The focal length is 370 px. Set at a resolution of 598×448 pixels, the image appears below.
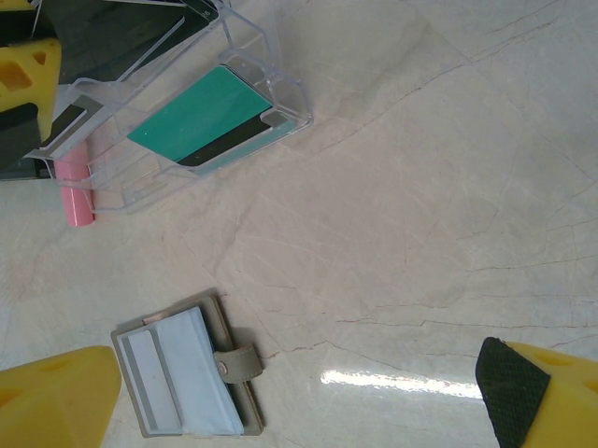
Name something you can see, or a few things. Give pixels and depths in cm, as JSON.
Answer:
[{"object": "pink stick", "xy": [73, 182], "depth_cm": 32.2}]

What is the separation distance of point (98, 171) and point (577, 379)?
362mm

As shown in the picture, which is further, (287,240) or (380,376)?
(287,240)

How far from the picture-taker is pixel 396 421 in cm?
20.0

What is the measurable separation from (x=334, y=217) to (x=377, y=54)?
85 millimetres

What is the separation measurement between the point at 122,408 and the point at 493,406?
1.289 ft

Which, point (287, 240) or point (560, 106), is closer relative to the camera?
point (560, 106)

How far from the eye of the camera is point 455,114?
0.530ft

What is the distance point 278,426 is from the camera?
0.252m

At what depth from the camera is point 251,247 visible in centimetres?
24.2

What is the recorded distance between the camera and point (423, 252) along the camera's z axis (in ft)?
0.586

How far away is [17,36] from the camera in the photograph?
14.7cm

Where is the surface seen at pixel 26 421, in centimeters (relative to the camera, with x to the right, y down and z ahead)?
(-4.6, 3.4, 6.3)

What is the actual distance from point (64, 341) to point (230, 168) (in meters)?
0.346

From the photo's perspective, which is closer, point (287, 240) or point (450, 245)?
point (450, 245)

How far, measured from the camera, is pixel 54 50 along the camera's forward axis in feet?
0.471

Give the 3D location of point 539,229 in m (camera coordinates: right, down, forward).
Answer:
(0.101, 0.002, 0.150)

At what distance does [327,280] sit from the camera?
0.696 feet
